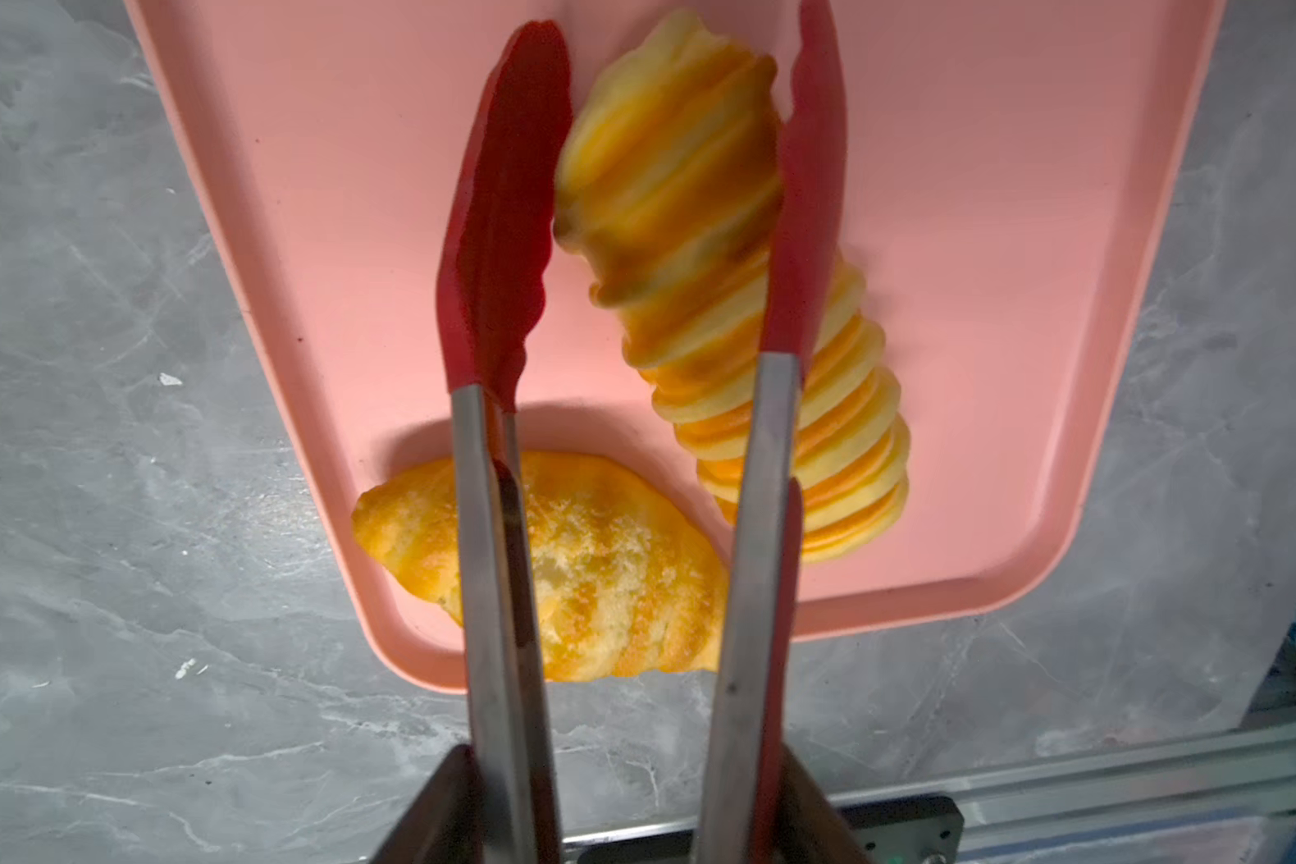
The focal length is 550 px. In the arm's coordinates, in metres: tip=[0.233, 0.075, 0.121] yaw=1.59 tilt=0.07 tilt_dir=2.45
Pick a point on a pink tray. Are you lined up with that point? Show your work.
Pink tray: pixel (1019, 87)
Going straight down, the gripper lands at: (597, 533)
Error right in the picture ~ 0.121 m
Error up in the picture ~ 0.112 m
Picture right, in the arm's axes = (cos(yaw), sin(yaw)) = (cos(1.59), sin(1.59)) = (-0.019, 1.000)
Picture up, in the arm's axes = (-sin(yaw), cos(yaw)) = (-1.000, -0.019)
Move = error right * picture right + error up * picture up = 0.121 * (-0.019, 1.000) + 0.112 * (-1.000, -0.019) = (-0.114, 0.119) m
Goal = tip + move = (0.233, 0.075) + (-0.114, 0.119) = (0.119, 0.194) m
Distance to move = sqrt((-0.114)**2 + 0.119**2) = 0.165 m
Lined up (within 0.02 m)? 0.165 >= 0.02, so no
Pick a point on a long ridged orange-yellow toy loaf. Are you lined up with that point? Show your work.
Long ridged orange-yellow toy loaf: pixel (669, 186)
Going straight down, the gripper lands at: (597, 533)
Error right in the picture ~ 0.016 m
Error up in the picture ~ 0.086 m
Picture right, in the arm's axes = (cos(yaw), sin(yaw)) = (cos(1.59), sin(1.59)) = (-0.019, 1.000)
Picture up, in the arm's axes = (-sin(yaw), cos(yaw)) = (-1.000, -0.019)
Move = error right * picture right + error up * picture up = 0.016 * (-0.019, 1.000) + 0.086 * (-1.000, -0.019) = (-0.086, 0.014) m
Goal = tip + move = (0.233, 0.075) + (-0.086, 0.014) = (0.147, 0.089) m
Distance to move = sqrt((-0.086)**2 + 0.014**2) = 0.087 m
Lined up (within 0.02 m)? 0.087 >= 0.02, so no
